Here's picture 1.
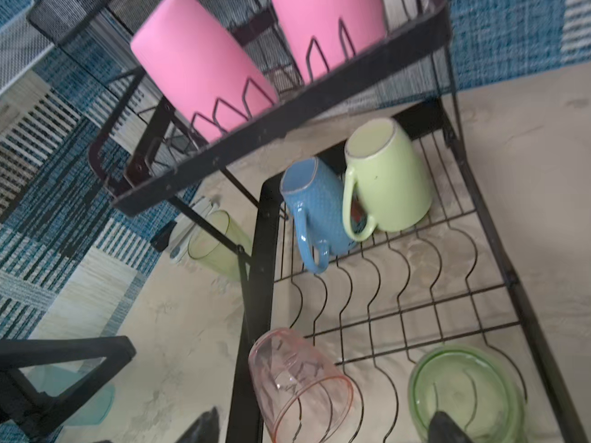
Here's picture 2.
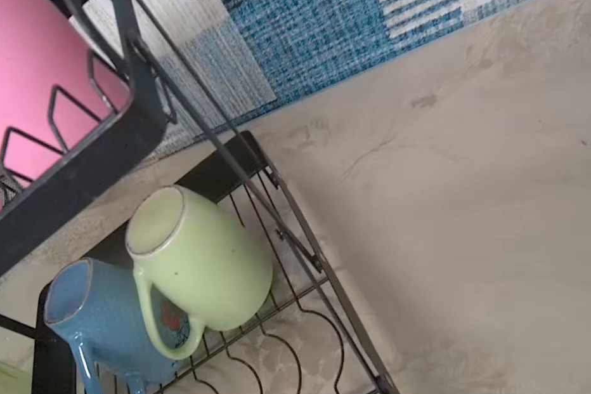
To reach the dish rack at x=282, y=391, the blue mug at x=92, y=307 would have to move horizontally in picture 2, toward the right.
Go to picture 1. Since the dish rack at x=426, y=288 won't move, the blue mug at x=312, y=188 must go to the right in the image to meet it.
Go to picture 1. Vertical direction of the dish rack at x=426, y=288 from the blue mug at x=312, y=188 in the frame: down
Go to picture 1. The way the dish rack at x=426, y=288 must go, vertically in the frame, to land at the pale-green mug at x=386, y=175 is up.
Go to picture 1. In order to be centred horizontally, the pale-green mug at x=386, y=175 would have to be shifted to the left.
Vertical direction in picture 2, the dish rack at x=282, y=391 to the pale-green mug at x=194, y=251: up.
